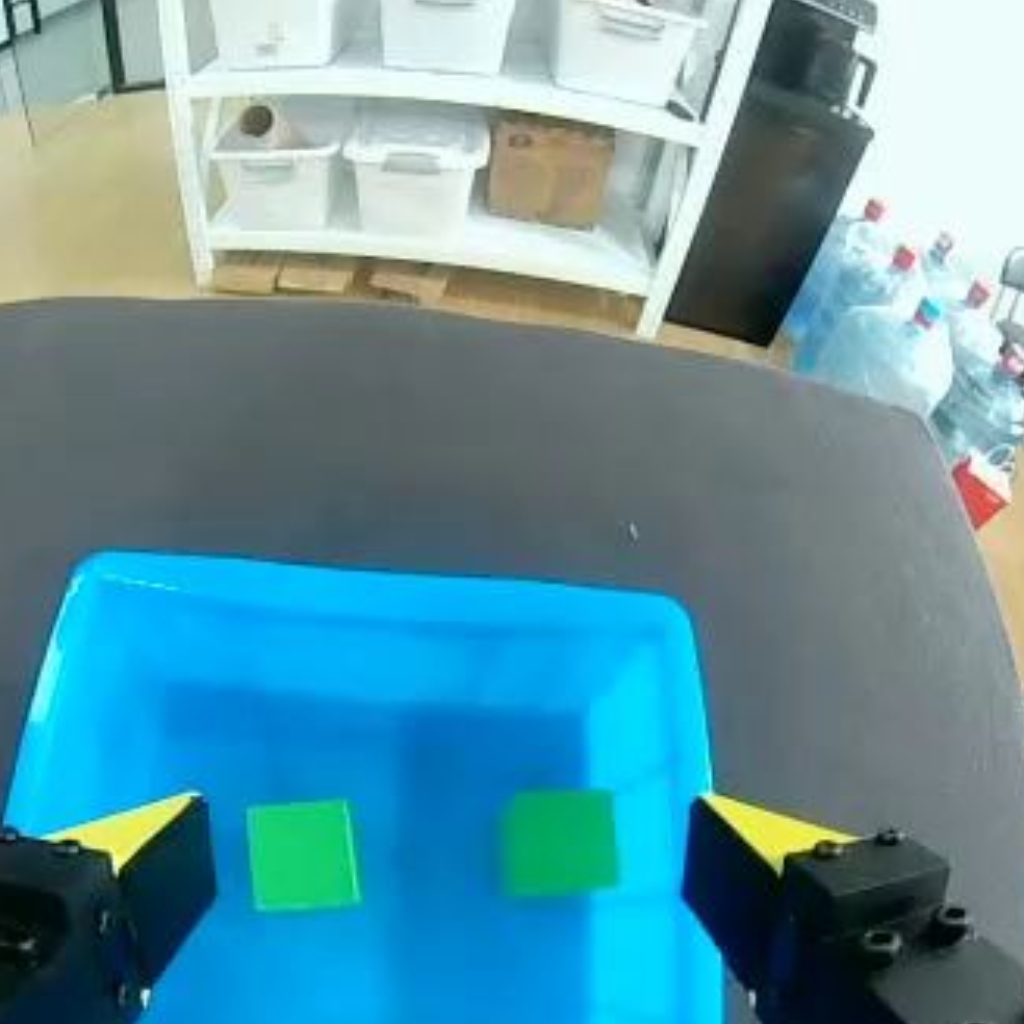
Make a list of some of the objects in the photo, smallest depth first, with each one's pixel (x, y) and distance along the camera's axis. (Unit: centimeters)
green cube: [301, 853]; 16.1 cm
green cube: [551, 841]; 17.2 cm
white shelf: [526, 85]; 98.6 cm
plastic water bottle: [888, 351]; 105.4 cm
white storage bin: [416, 167]; 115.6 cm
plastic water bottle: [850, 245]; 118.7 cm
white storage bin: [282, 188]; 119.8 cm
cardboard box: [541, 167]; 125.2 cm
white shelf: [613, 254]; 136.5 cm

